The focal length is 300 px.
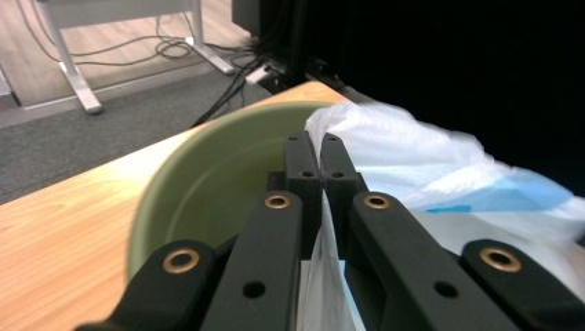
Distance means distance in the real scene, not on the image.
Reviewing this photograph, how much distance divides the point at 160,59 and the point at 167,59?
4.0 cm

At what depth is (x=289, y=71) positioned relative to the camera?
168.5cm

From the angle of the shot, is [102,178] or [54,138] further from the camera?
[54,138]

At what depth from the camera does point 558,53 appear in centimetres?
86.1

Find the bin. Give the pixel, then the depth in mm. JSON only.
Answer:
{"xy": [207, 193], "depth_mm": 214}

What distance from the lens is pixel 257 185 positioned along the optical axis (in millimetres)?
258

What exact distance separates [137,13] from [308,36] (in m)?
0.933

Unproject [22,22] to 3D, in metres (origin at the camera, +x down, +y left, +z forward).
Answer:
(-0.904, 1.706, 1.886)

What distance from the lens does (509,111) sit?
100.4cm

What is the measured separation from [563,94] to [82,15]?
1.970 m

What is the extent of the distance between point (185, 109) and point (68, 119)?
515 mm

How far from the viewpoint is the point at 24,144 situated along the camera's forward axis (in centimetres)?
122.3

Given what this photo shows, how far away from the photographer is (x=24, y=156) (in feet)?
3.869

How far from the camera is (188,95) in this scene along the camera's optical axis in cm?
161.2

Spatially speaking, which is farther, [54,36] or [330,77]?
[330,77]

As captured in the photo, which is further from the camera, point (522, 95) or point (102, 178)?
point (522, 95)

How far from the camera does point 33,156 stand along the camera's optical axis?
1186 millimetres

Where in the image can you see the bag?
(428, 157)

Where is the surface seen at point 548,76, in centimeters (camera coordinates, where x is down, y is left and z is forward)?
(-26.9, -77.4, 89.8)
